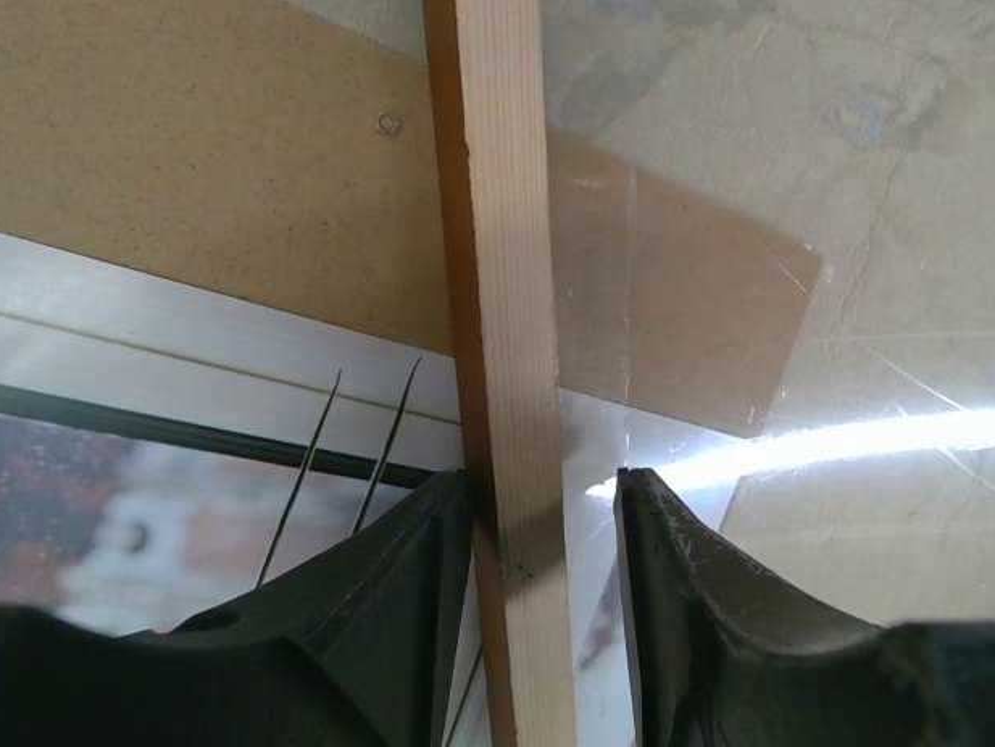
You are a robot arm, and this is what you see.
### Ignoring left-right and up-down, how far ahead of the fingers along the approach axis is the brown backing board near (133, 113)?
approximately 2.4 cm

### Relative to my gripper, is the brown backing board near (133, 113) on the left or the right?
left

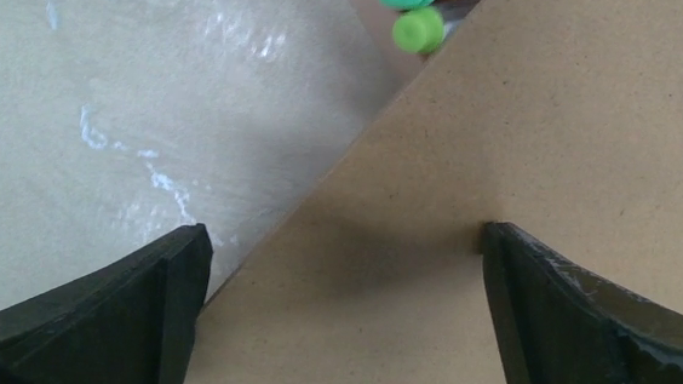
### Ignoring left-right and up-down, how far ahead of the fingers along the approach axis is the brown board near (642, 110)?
approximately 2.3 cm

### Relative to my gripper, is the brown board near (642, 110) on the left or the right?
right

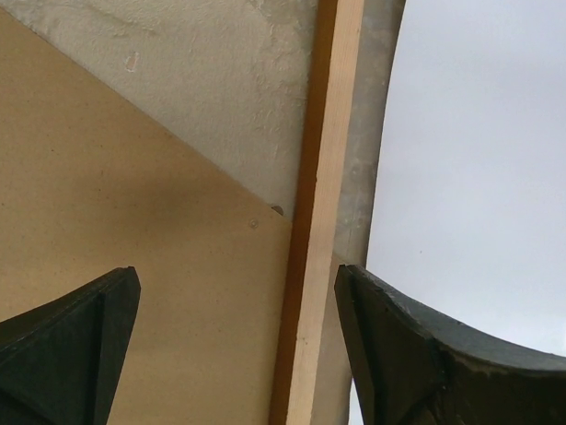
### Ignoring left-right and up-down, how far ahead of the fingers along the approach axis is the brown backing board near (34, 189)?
approximately 4.1 cm

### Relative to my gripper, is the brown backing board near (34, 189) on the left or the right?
left

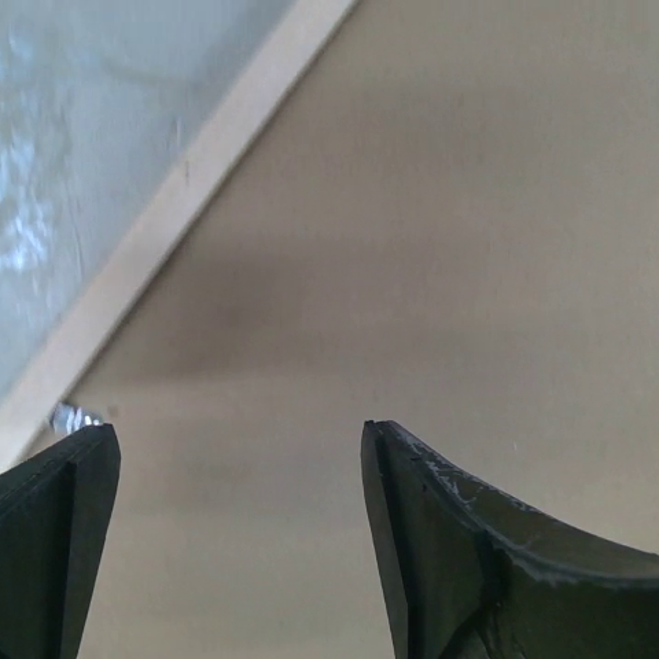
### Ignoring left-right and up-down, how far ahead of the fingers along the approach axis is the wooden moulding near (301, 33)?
approximately 12.1 cm

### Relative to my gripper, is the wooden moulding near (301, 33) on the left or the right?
right

